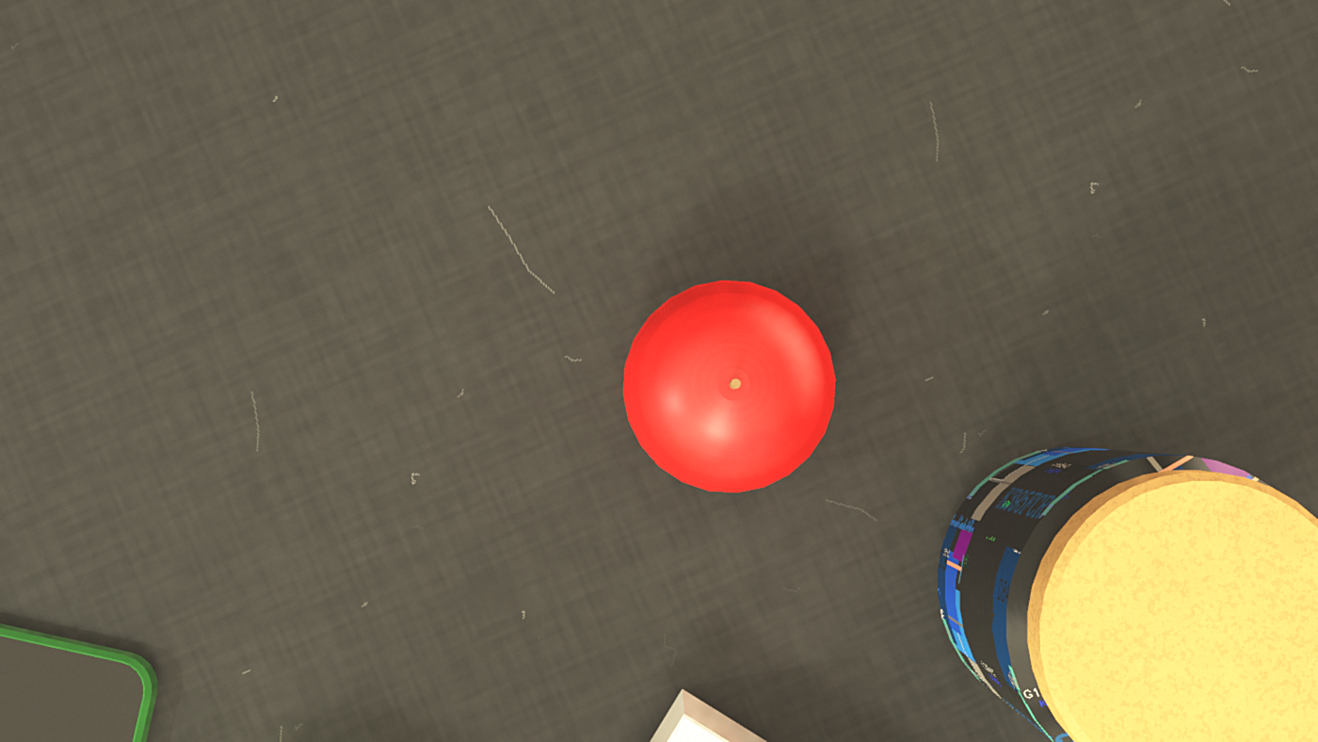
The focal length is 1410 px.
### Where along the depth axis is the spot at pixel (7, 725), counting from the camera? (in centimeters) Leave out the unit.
41.8

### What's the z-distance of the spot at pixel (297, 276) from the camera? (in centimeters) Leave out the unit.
43.1

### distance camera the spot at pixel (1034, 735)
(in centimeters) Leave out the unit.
42.6

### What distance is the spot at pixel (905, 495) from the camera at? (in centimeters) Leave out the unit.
42.9

